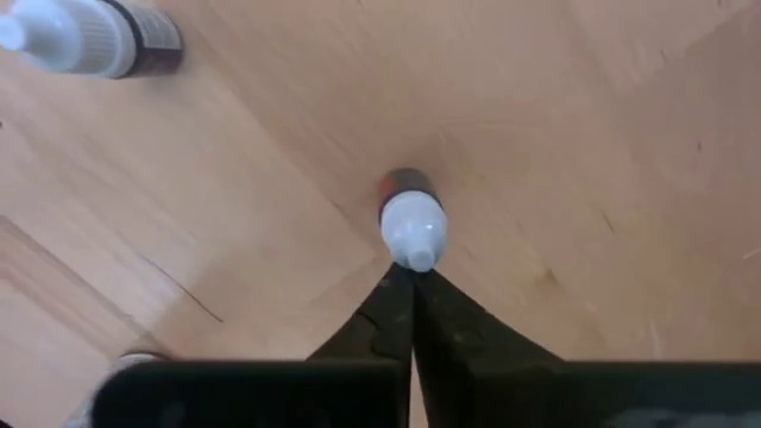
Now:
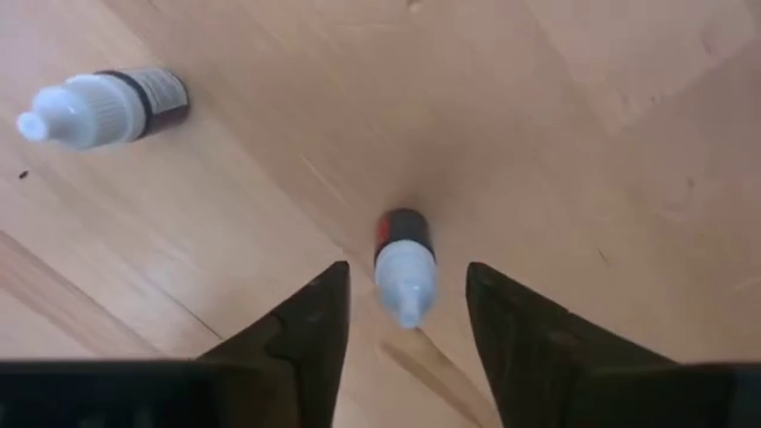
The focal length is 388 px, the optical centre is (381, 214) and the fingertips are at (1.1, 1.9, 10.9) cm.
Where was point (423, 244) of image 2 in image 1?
[430, 194]
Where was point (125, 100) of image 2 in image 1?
[116, 26]
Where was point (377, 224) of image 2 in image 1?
[380, 183]
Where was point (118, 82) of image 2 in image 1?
[110, 8]
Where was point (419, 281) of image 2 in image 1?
[430, 223]
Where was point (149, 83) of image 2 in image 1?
[142, 17]
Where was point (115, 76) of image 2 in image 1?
[108, 3]
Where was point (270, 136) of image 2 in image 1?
[270, 88]
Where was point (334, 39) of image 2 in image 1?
out of view
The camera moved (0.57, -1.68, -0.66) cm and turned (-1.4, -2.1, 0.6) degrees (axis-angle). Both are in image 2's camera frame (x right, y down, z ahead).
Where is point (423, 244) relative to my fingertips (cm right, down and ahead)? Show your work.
Match in image 1: (430, 194)
Lens distortion: small
With the camera's turn undone = (430, 194) rotated by (1.4, 2.1, -0.6) degrees = (444, 184)
Disparity in y = 184 - 244 = -60 px
Pixels from centre = 184 - 214 = -30 px
Depth = (focal length * move down - pixels from centre * move ahead) / disparity = (388 * (-1.68) - (-30) * (-0.66)) / (-60) = (-651.84 - 19.8) / (-60) = -671.64 / (-60) = 11.2 cm
Right of the camera = (x - centre x) * depth / focal length = (423 - 381) * 11.2 / 388 = 1.2 cm
Down from the camera = (y - centre y) * depth / focal length = (244 - 214) * 11.2 / 388 = 0.9 cm
Offset = (right, down, depth) - fingertips = (1.2, 0.9, 11.2) - (1.1, 1.9, 10.9) = (0.1, -1.0, 0.3) cm
Between the fingers? maybe
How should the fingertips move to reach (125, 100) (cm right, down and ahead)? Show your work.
Match in image 1: (116, 26)
Lens distortion: small
With the camera's turn undone = (116, 26) rotated by (1.4, 2.1, -0.6) degrees = (131, 22)
Disparity in y = 22 - 100 = -78 px
Pixels from centre = 22 - 214 = -192 px
Depth = (focal length * move down - pixels from centre * move ahead) / disparity = (388 * (-1.68) - (-192) * (-0.66)) / (-78) = (-651.84 - 126.72) / (-78) = -778.56 / (-78) = 10.0 cm
Right of the camera = (x - centre x) * depth / focal length = (125 - 381) * 10.0 / 388 = -6.6 cm
Down from the camera = (y - centre y) * depth / focal length = (100 - 214) * 10.0 / 388 = -2.9 cm
Offset = (right, down, depth) - fingertips = (-6.6, -2.9, 10.0) - (1.1, 1.9, 10.9) = (-7.7, -4.8, -0.9) cm
Between the fingers? no
